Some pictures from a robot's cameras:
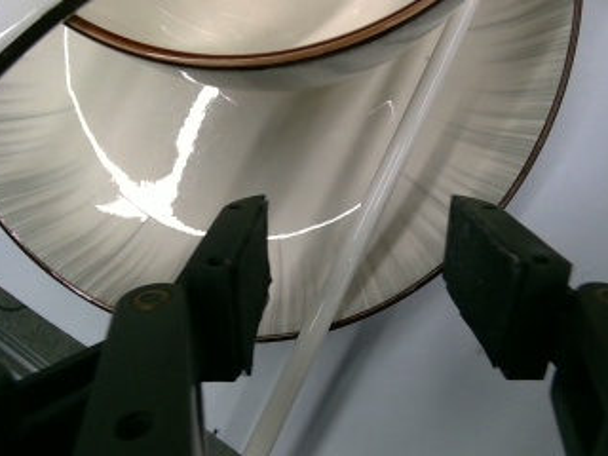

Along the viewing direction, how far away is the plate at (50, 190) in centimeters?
13.9 cm
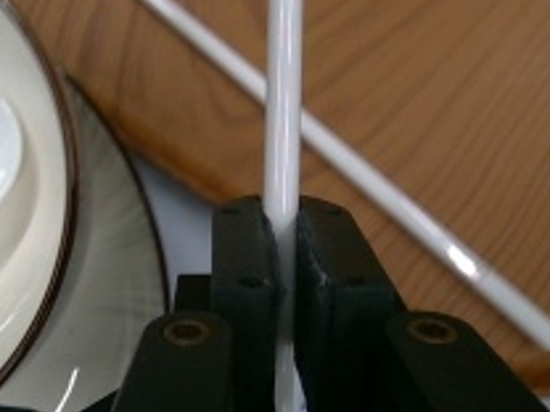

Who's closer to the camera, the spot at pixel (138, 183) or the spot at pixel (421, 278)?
the spot at pixel (138, 183)
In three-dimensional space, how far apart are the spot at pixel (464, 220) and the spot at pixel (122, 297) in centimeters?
10.7 cm
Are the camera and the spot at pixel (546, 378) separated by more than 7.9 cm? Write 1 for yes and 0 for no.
1
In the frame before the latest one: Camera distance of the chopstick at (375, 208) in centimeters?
13.1 cm
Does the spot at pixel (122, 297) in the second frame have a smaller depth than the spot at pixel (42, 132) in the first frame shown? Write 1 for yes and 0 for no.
0
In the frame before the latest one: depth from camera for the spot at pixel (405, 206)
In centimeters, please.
12.6 cm
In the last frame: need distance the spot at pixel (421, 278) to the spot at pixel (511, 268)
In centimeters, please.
2.8 cm
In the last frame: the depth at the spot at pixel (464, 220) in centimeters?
18.2 cm
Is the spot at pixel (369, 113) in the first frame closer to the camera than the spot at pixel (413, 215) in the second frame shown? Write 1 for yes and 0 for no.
1
